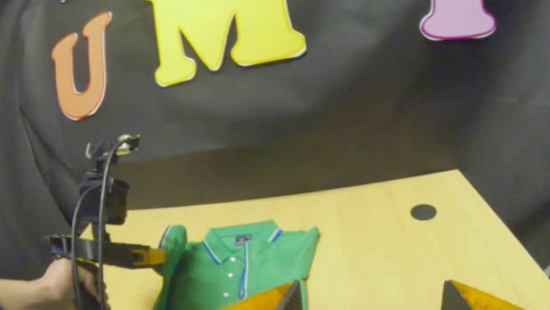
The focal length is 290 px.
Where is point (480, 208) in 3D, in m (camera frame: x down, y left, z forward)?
(0.129, -0.412, 0.462)

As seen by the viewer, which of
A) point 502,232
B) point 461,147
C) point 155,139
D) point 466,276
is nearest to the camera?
point 466,276

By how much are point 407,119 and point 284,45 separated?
31.0 centimetres

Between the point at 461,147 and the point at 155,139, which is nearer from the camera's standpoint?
the point at 461,147

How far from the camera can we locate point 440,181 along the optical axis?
0.602m

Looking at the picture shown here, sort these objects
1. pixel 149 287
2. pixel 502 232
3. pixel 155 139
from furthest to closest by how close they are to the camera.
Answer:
pixel 155 139 > pixel 149 287 > pixel 502 232

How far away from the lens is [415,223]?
0.493 meters

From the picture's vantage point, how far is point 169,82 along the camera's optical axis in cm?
59.7

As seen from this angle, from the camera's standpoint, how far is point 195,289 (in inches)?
18.16

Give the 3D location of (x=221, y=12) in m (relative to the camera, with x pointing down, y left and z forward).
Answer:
(-0.317, 0.134, 0.510)

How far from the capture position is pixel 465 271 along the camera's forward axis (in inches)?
13.36

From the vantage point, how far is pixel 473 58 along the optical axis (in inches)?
17.33

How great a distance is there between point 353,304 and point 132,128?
2.149ft

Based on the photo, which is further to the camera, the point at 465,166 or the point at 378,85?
the point at 465,166

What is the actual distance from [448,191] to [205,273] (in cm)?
56.8

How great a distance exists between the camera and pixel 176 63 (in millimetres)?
575

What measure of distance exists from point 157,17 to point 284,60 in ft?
1.102

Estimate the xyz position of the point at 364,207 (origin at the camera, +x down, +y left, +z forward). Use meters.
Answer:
(0.131, -0.193, 0.595)

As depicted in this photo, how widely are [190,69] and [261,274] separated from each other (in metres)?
0.476

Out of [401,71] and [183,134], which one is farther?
[183,134]

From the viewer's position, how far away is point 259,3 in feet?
1.597

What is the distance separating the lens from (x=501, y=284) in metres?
0.282

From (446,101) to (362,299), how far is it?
0.474 m
